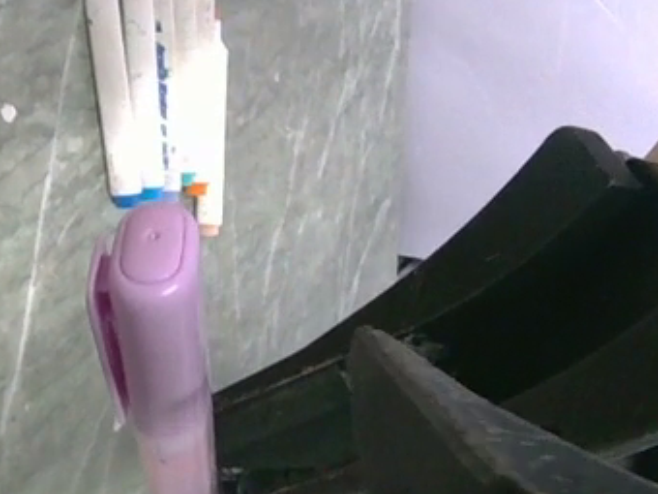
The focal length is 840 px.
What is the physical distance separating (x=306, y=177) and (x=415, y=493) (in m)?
0.45

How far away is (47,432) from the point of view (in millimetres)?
330

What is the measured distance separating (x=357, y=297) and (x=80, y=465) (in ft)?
1.16

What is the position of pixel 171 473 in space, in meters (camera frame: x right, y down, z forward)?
(-0.031, 0.044, 0.160)

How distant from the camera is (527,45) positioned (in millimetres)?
743

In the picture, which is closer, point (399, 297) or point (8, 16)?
point (399, 297)

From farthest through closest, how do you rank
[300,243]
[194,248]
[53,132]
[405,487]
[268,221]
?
[300,243], [268,221], [53,132], [194,248], [405,487]

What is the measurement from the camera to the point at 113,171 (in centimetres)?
34.2

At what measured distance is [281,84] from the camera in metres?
0.49

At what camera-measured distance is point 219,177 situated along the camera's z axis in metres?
0.41

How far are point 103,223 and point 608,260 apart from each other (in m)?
0.22

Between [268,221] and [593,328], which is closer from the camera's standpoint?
[593,328]

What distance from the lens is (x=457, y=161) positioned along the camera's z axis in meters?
0.79

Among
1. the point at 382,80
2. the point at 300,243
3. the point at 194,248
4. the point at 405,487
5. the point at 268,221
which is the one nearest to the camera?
the point at 405,487

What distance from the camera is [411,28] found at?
77.1 cm

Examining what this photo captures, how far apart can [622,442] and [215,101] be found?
0.934ft

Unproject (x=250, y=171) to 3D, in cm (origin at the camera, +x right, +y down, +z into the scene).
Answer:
(-4.5, -4.2, 47.0)

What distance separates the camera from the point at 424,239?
82.4cm

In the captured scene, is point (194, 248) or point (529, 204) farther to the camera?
point (529, 204)

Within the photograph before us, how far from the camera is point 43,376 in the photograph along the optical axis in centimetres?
32.3

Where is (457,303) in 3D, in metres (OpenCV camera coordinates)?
(0.027, 0.012, 0.191)

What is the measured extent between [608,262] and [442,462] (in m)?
0.11

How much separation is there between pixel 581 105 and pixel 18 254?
0.56m
